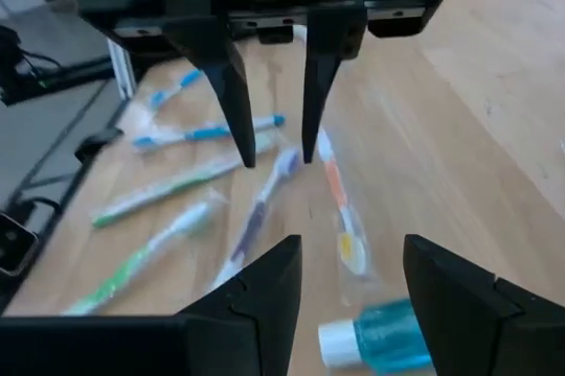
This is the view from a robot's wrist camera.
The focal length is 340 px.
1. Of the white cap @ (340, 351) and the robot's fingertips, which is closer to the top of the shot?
The robot's fingertips are closer to the top edge than the white cap @ (340, 351).
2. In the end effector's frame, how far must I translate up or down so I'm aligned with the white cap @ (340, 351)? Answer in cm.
It's 8.4 centimetres down in the gripper's frame.
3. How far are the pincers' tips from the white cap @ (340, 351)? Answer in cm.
9.2 centimetres, roughly.
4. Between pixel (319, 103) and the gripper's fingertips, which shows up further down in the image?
In the image, the gripper's fingertips appear further down.
